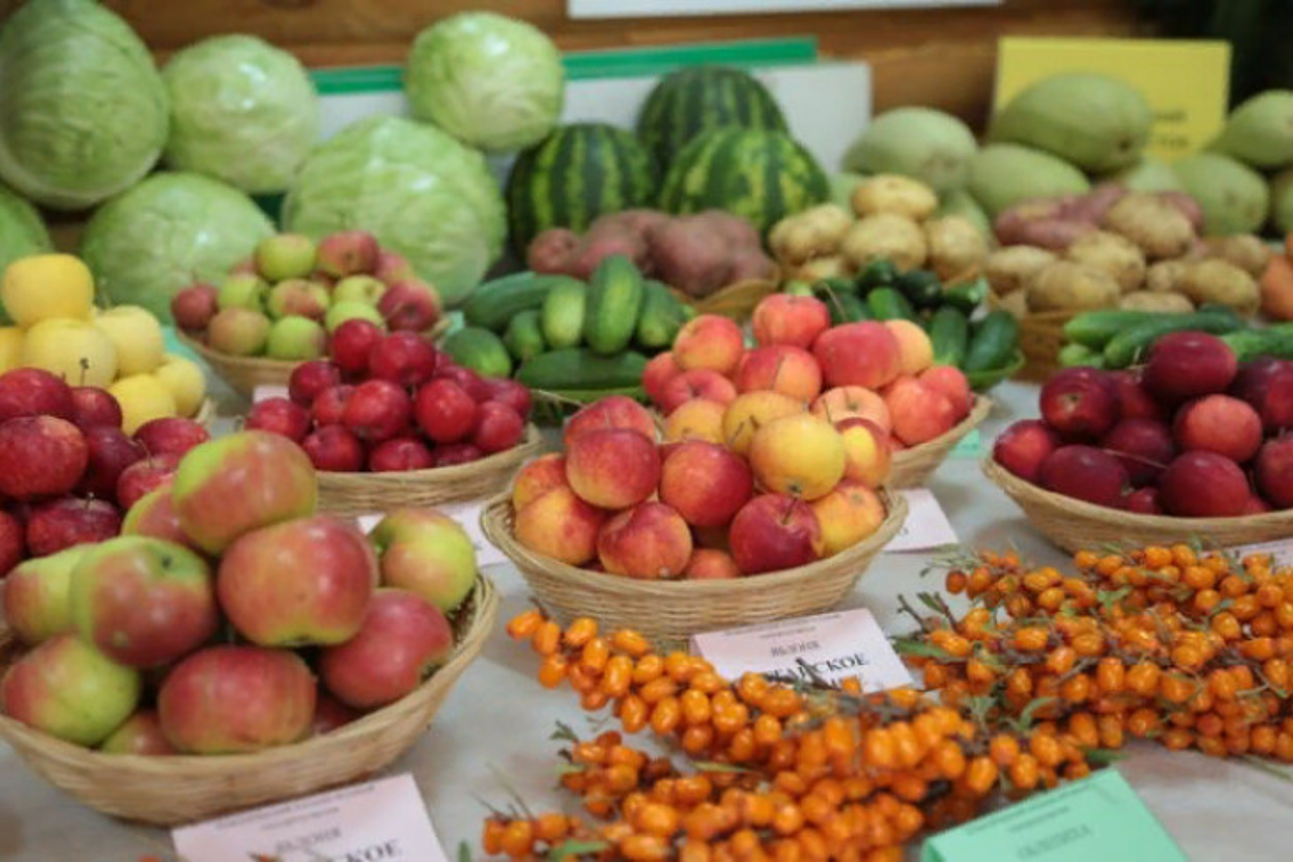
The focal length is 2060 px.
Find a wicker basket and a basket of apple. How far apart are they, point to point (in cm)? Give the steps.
Wicker basket: pixel (687, 595), depth: about 122.8 cm
Basket of apple: pixel (697, 520), depth: about 127.5 cm
Difference in the image plane: about 4.3 cm
Depth difference = 127.5 - 122.8 = 4.7 cm
Distance = sqrt(difference in the image plane^2 + depth difference^2) = sqrt(4.3^2 + 4.7^2) = 6.4 cm
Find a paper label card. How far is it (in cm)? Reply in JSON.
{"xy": [809, 650], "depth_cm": 123.3}
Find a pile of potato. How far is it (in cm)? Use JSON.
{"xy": [1121, 258], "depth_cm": 193.2}
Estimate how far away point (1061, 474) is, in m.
1.412
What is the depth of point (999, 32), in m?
2.640
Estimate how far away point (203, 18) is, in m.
2.183
